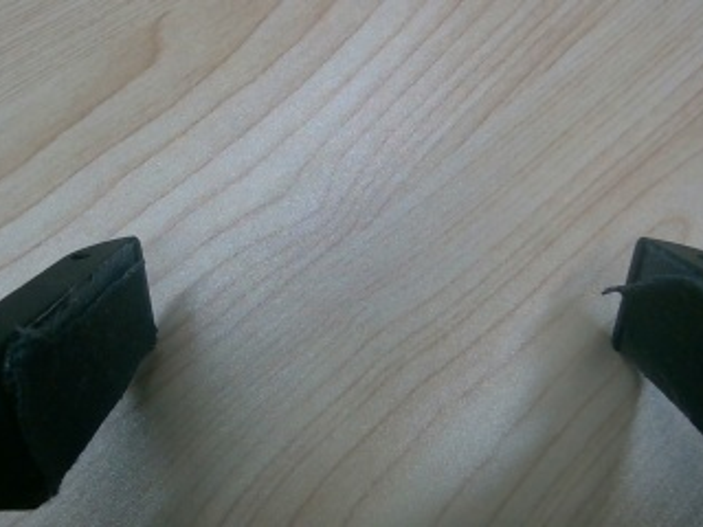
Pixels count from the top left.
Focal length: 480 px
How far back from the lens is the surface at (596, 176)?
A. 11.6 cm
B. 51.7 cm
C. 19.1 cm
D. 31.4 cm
A
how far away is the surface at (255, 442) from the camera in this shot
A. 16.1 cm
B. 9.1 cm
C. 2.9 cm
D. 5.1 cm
B
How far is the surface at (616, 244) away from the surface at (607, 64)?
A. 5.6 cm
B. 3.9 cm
A
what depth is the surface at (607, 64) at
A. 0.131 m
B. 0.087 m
A
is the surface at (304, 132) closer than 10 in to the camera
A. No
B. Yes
B
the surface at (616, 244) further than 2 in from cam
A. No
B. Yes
B
